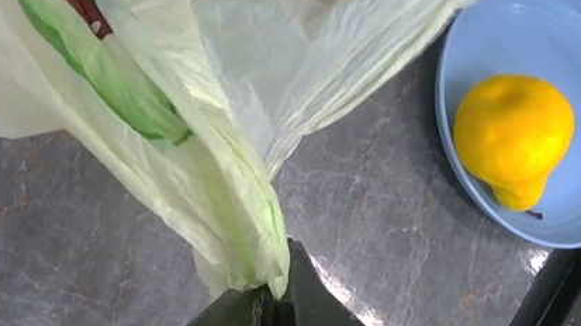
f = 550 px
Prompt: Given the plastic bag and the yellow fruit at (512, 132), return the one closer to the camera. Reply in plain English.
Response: The plastic bag sits closer.

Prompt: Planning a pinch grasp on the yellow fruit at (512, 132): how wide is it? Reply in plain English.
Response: Roughly 0.067 m.

